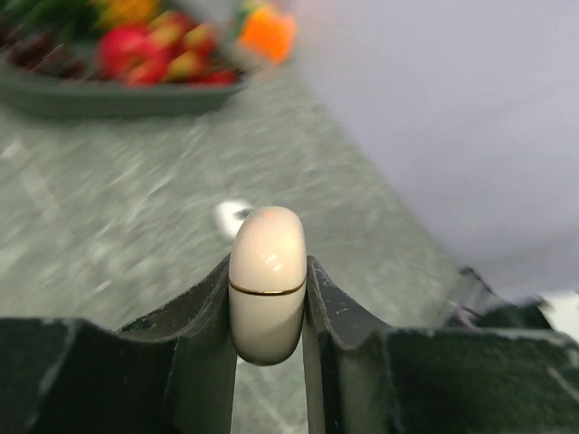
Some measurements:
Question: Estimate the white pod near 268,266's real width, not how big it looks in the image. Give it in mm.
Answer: 22 millimetres

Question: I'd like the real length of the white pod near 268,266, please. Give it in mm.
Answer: 49 millimetres

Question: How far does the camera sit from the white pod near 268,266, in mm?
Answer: 98 millimetres

